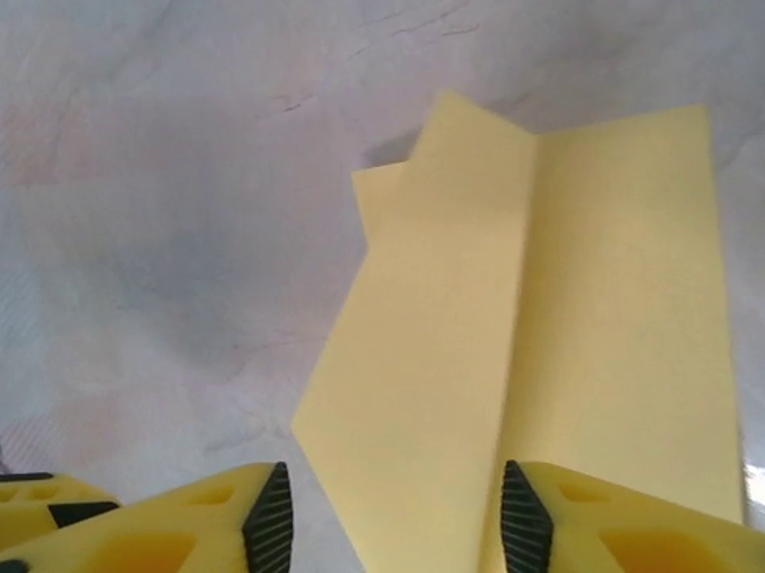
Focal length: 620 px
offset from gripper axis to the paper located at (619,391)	right: 5 cm / down: 2 cm
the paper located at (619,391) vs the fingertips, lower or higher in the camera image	higher
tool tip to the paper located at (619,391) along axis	5 cm
